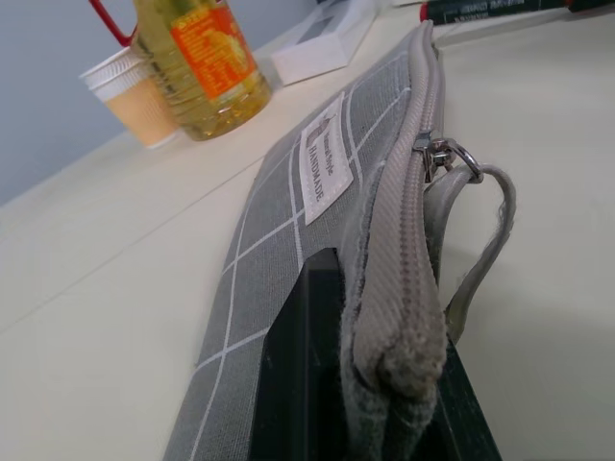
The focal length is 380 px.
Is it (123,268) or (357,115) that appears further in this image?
(123,268)

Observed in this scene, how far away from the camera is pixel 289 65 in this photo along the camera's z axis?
1.218ft

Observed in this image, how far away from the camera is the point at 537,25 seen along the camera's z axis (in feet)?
0.79

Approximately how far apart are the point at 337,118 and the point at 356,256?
9.6 centimetres

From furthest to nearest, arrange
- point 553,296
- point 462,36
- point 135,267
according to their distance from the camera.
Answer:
point 462,36
point 135,267
point 553,296

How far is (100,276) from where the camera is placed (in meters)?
0.24

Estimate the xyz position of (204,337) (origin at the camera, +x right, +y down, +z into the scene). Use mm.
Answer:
(-41, 42, 149)

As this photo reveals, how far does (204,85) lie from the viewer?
332 mm

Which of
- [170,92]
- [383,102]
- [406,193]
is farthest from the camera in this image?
[170,92]

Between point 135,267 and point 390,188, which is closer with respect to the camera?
point 390,188

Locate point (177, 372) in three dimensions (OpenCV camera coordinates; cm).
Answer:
(-4.9, 5.3, 14.2)

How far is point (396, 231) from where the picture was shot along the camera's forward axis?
6.6 cm

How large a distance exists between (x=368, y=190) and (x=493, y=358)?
5.7cm

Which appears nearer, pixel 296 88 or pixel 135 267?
pixel 135 267

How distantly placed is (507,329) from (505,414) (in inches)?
0.88

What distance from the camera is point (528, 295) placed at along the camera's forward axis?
0.338 ft

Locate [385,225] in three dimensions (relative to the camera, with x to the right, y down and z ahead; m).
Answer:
(0.014, -0.001, 0.067)

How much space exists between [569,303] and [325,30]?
0.34 metres

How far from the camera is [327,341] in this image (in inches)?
2.46

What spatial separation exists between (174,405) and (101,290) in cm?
12.8

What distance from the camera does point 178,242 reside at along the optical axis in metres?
0.23

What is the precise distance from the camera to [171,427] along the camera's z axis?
0.12 meters
